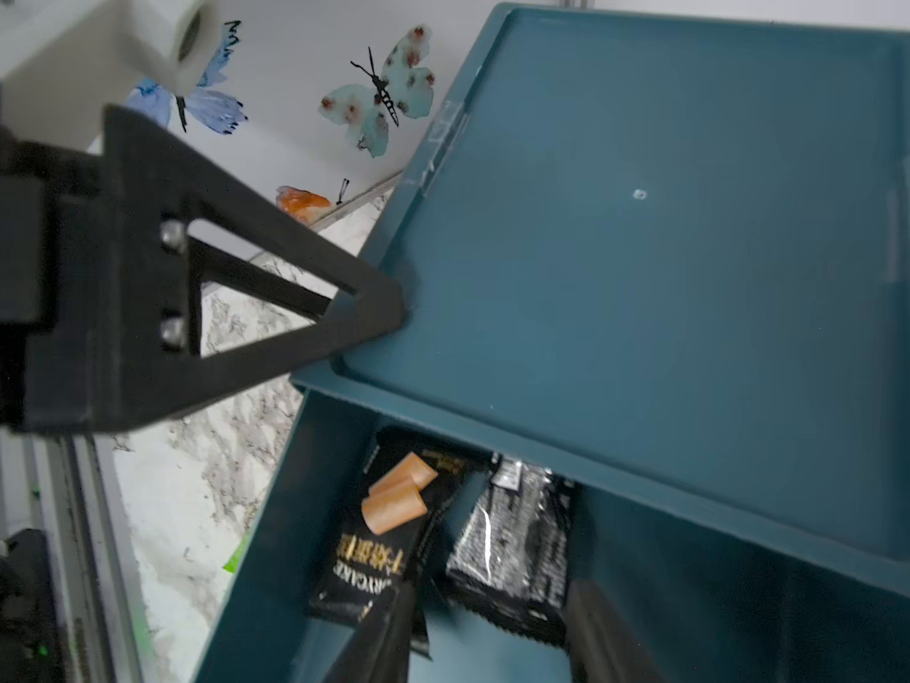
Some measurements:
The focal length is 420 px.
how much to move the arm left or right and up or down so it lines up with the drawer at pixel (790, 653)
Answer: It needs 10.9 cm to the right and 6.0 cm down.
Exercise: find the lateral displacement from the fingertips to the black packet at pixel (369, 559).
Answer: For the black packet at pixel (369, 559): 4.2 cm to the left.
how much further does the gripper need to advance to be level with the black packet at pixel (369, 559)
Answer: About 5.0 cm along the axis.
Along the gripper's pointing direction, how far is the fingertip plane from the drawer at pixel (790, 653)?
Answer: Estimated 2.9 cm.
